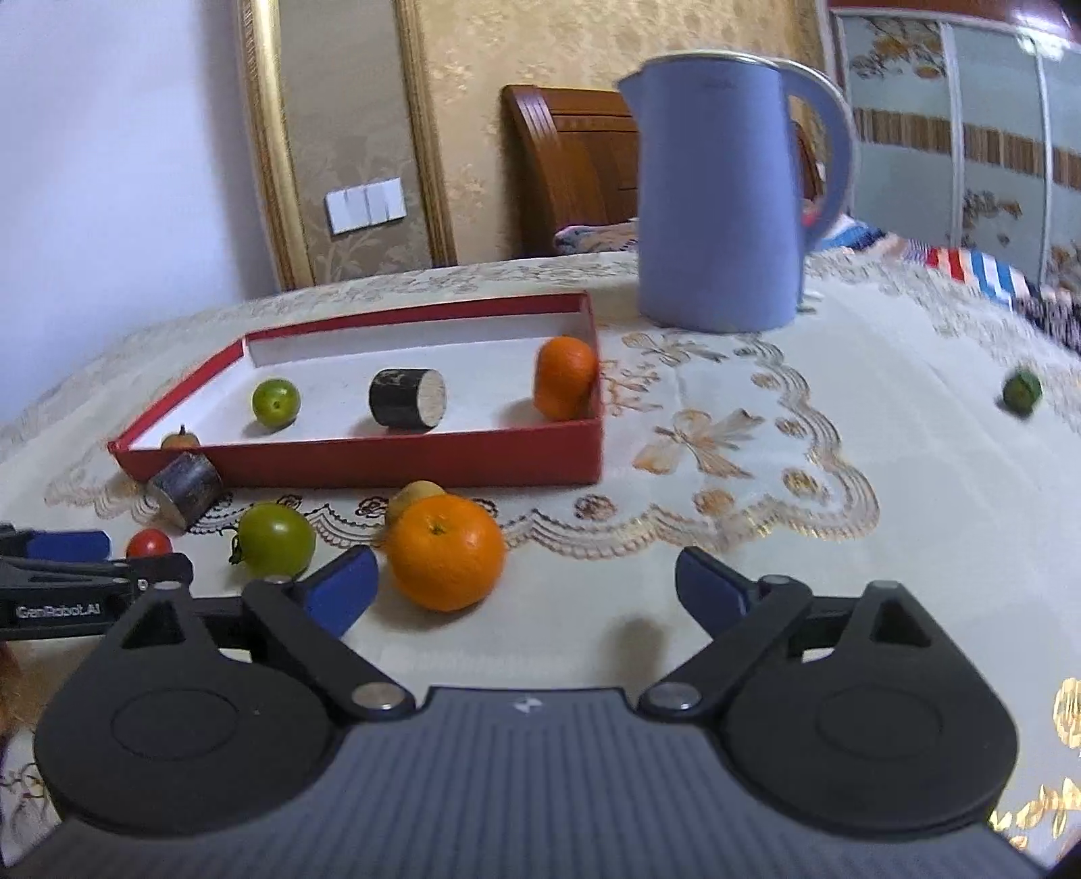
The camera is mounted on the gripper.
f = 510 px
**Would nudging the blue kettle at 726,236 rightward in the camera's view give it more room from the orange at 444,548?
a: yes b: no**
a: yes

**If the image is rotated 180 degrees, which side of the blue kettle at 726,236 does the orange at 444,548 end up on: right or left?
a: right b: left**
a: right

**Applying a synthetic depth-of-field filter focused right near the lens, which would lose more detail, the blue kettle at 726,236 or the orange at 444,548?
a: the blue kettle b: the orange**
a: the blue kettle

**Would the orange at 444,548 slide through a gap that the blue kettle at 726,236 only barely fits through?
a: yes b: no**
a: yes

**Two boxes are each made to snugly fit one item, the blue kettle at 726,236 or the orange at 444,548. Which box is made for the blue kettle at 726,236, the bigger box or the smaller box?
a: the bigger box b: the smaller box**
a: the bigger box

